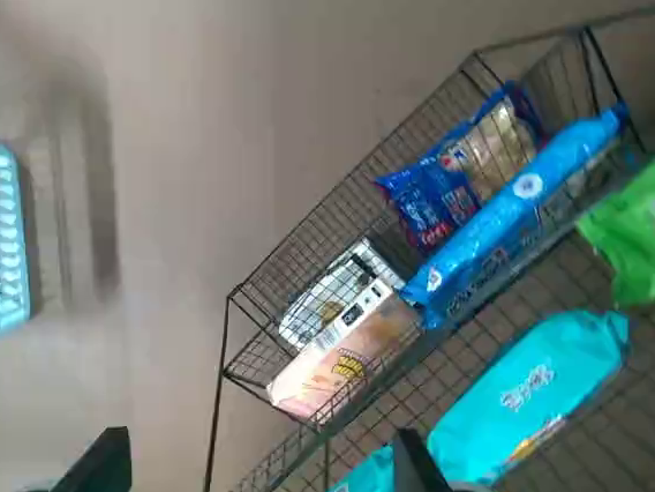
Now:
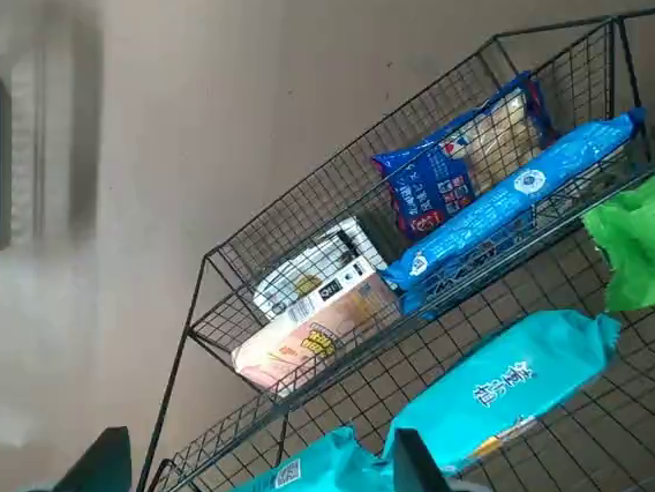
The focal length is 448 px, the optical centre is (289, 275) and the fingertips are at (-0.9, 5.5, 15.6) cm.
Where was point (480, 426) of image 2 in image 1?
[511, 431]
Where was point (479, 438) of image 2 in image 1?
[512, 442]
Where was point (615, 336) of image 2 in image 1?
[625, 331]
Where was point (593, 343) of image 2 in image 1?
[605, 340]
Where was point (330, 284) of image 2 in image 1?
[351, 309]
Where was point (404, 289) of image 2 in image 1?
[423, 305]
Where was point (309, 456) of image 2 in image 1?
[355, 479]
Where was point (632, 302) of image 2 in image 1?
[639, 294]
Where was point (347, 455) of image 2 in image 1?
[391, 473]
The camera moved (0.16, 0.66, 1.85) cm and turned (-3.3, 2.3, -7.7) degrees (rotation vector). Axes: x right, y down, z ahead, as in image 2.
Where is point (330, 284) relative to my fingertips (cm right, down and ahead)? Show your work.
Same point in image 1: (351, 309)
Lens distortion: small
With the camera's turn undone = (351, 309) rotated by (3.3, -2.3, 7.7) degrees = (329, 290)
Shift in y = 290 − 284 = 6 px, too small to triangulate
Estimated depth ≈ 39.6 cm
Right of the camera = (x − centre x) × depth ÷ focal length = (330 − 289) × 39.6 ÷ 448 = 3.6 cm
Down from the camera = (y − centre y) × depth ÷ focal length = (284 − 275) × 39.6 ÷ 448 = 0.8 cm
From the fingertips = (right, down, depth) − fingertips = (3.6, 0.8, 39.6) − (-0.9, 5.5, 15.6) = (4.5, -4.7, 24.0) cm
Between the fingers? no
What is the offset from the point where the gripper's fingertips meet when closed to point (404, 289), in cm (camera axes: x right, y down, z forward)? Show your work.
Same point in image 1: (423, 305)
Lens distortion: small
With the camera's turn undone = (423, 305) rotated by (3.3, -2.3, 7.7) degrees = (400, 295)
Shift in y = 295 − 289 = 6 px, too small to triangulate
Estimated depth ≈ 39.7 cm
Right of the camera = (x − centre x) × depth ÷ focal length = (404 − 289) × 39.7 ÷ 448 = 10.2 cm
Down from the camera = (y − centre y) × depth ÷ focal length = (289 − 275) × 39.7 ÷ 448 = 1.2 cm
From the fingertips = (right, down, depth) − fingertips = (10.2, 1.2, 39.7) − (-0.9, 5.5, 15.6) = (11.1, -4.3, 24.1) cm
Between the fingers? no
